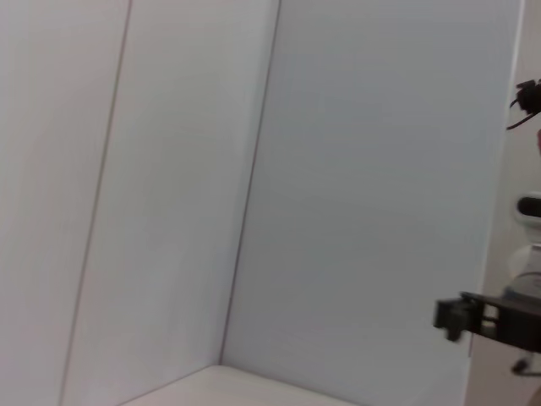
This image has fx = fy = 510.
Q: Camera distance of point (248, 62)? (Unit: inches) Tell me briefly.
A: Point (248, 62) is at a depth of 32.6 in.
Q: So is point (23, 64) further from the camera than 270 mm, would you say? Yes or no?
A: yes
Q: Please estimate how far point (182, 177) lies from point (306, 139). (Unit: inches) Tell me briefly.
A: The vector from point (182, 177) to point (306, 139) has a length of 10.2 in.
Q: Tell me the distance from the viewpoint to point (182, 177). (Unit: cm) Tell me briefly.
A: The estimated depth of point (182, 177) from the camera is 69.6 cm.
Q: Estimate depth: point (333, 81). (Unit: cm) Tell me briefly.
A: The distance between the lens and point (333, 81) is 86.0 cm.
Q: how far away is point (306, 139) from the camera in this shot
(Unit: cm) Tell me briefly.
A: The camera sees point (306, 139) at a depth of 86.7 cm.
